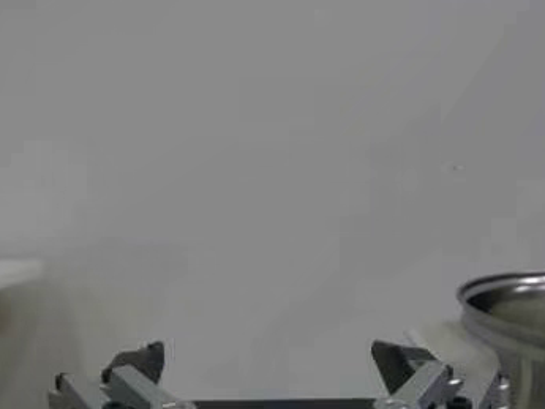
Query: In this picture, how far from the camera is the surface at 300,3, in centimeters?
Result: 65.6cm
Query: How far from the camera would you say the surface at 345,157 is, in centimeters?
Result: 66.3cm
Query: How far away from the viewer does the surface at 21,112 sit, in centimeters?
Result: 67.8cm
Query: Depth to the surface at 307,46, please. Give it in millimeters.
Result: 658mm
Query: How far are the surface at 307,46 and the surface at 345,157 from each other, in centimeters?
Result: 14.5cm
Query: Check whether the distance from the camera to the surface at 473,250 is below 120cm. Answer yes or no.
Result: Yes
